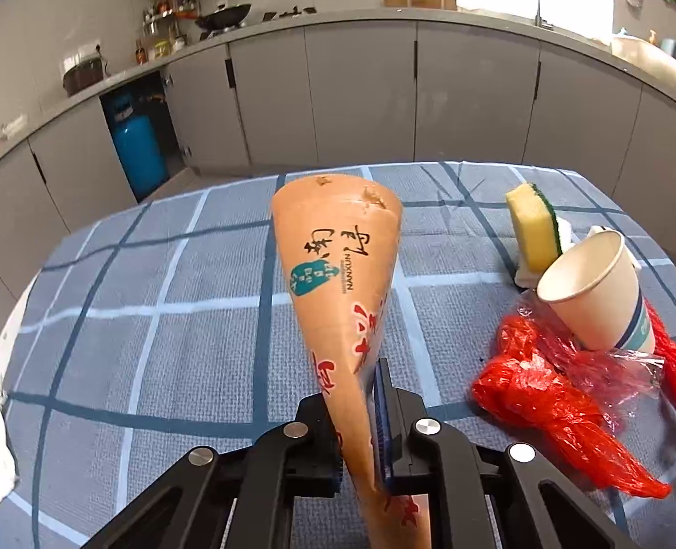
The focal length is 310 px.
1. If I'm looking through this camera, how far away is the brown paper food bag at (341, 285), in centimeters?
8.5 cm
2. distance camera the cup at (598, 289)
Measure in centimeters.
12.4 cm
3. Please identify which of the surface at (451, 390) and the surface at (189, 114) is nearest the camera.
the surface at (451, 390)
4. Please tell me whether the surface at (246, 62) or the surface at (109, 294) is farther from the camera.
the surface at (246, 62)
